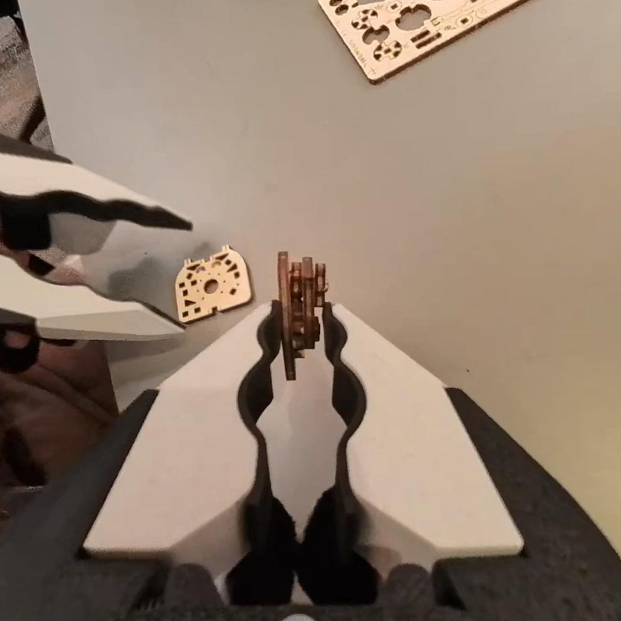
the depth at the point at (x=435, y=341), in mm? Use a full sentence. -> From the lens, the point at (x=435, y=341) is about 203 millimeters away.
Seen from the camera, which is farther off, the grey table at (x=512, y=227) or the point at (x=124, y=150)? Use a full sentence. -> From the camera's viewpoint, the farther of the grey table at (x=512, y=227) and the point at (x=124, y=150) is the point at (x=124, y=150).
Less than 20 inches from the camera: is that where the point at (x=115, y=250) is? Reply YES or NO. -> YES
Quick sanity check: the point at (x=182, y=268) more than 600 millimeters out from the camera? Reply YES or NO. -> NO
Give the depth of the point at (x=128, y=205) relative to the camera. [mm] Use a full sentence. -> Relative to the camera, the point at (x=128, y=205) sits at a depth of 230 millimeters.
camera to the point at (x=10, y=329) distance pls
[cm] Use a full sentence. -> The point at (x=10, y=329) has a depth from the camera of 18.0 centimeters.
